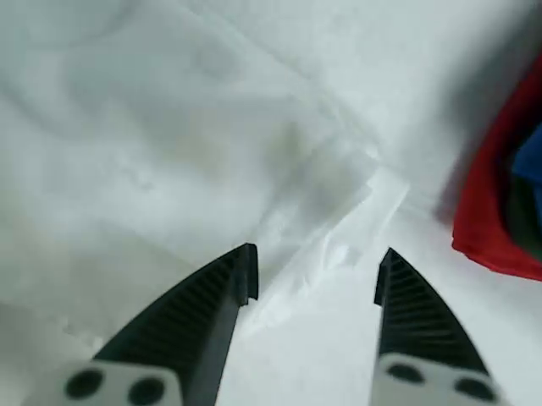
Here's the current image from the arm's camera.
In the actual world, the red shirt near x=487, y=216 is how far from the point at x=185, y=134, in mm?
~130 millimeters.
In the actual world, the point at x=352, y=59 is how far from the point at x=305, y=349, in mm?
~148 millimeters.
In the actual world, the point at x=395, y=293 is how far from the point at x=210, y=55, in mm?
~114 millimeters.
In the actual world, the point at x=490, y=161 is how far from the point at x=63, y=251, in mm?
~198 millimeters.
Give the depth of the point at x=210, y=55 relative to the camera. (in mm)
~156 millimeters.
